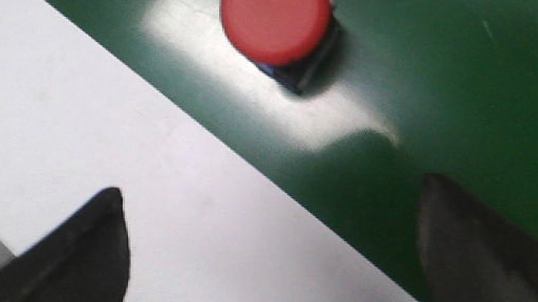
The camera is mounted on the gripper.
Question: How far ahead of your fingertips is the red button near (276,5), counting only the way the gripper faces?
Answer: 5.5 cm in the pointing direction.

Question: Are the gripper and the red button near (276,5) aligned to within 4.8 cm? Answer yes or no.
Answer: Yes

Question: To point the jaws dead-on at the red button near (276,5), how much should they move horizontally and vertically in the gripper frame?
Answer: Move the gripper 0.1 cm to the left and 3.7 cm up.

